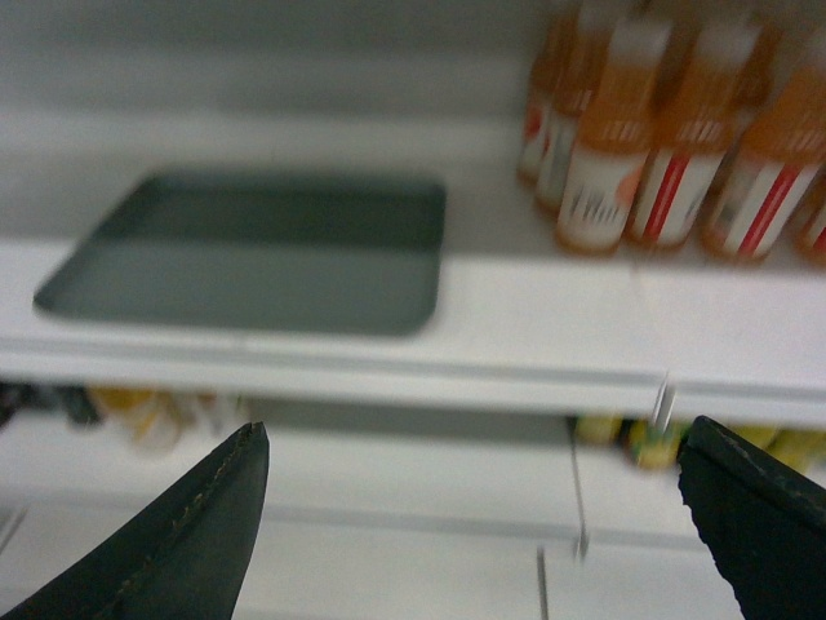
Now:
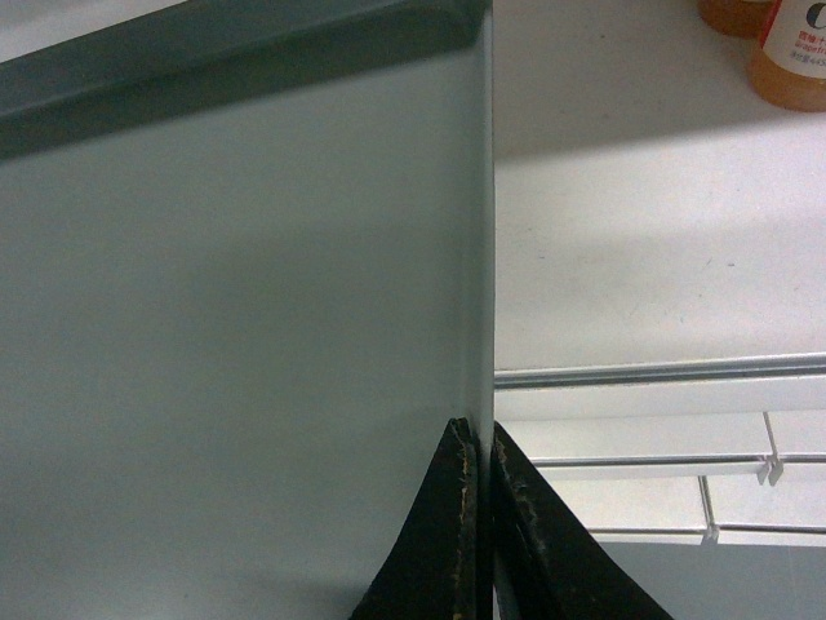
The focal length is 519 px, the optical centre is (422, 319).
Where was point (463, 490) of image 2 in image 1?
on the gripper
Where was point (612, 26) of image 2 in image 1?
[490, 199]
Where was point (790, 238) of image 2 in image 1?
[563, 311]
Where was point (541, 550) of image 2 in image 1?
on the gripper
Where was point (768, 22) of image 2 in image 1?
[561, 207]
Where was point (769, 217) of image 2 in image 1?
[554, 300]
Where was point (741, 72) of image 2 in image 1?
[553, 234]
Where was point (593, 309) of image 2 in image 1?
[451, 328]
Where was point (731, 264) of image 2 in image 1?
[530, 318]
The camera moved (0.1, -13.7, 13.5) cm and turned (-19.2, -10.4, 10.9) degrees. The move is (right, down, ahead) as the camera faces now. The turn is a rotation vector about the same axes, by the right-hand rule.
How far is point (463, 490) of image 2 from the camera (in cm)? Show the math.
Same point in image 1: it moves with the camera, so can't triangulate
Depth by eye: about 7.8 cm
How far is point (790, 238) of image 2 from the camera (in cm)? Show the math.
Same point in image 1: (563, 311)
Lens distortion: small
Without the rotation = (563, 311) rotated by (19.2, 10.4, -10.9) degrees = (664, 81)
Shift in y = 81 - 238 = -157 px
Pixels from centre = 81 - 319 = -238 px
Depth = (focal length * move down - pixels from centre * move ahead) / shift = (519 * (-13.7) - (-238) * 13.5) / (-157) = (-7110.3 - (-3213)) / (-157) = -3897.3 / (-157) = 24.8 cm
